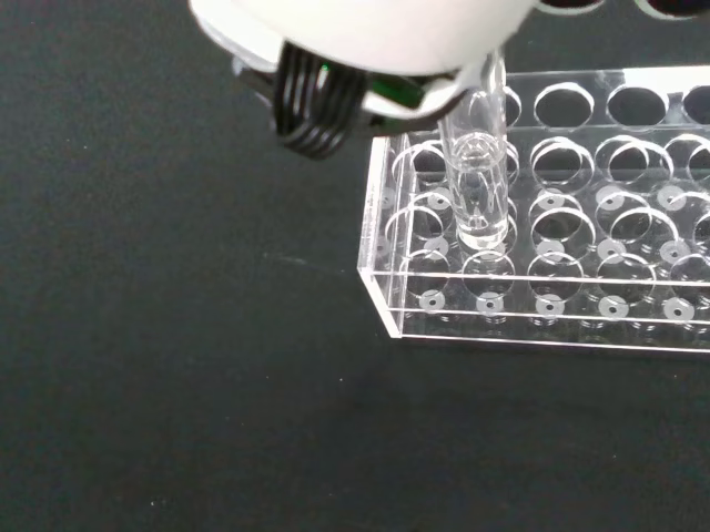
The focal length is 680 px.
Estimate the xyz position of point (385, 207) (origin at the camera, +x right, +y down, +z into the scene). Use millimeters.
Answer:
(10, -22, 246)

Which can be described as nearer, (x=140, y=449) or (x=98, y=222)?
(x=140, y=449)

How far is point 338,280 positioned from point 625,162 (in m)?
0.135

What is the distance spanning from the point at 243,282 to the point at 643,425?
0.179 metres

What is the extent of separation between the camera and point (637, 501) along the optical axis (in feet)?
0.821

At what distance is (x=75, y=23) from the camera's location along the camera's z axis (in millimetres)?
400

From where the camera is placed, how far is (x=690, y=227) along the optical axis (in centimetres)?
28.0

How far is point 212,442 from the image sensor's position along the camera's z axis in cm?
28.8

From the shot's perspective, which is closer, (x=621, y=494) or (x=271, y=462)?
(x=621, y=494)

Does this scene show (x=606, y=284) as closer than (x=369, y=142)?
Yes

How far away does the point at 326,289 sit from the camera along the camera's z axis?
306 mm

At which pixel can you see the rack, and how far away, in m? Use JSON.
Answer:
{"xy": [533, 311], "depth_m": 0.282}

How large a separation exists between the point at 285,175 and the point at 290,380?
103mm

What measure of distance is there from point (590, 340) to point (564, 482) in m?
0.057

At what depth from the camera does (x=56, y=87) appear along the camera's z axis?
1.258ft

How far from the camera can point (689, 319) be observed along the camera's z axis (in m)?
0.268

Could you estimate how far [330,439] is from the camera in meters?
0.279

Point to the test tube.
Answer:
[479,183]

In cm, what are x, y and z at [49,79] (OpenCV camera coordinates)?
(-17.4, -10.7, 38.7)
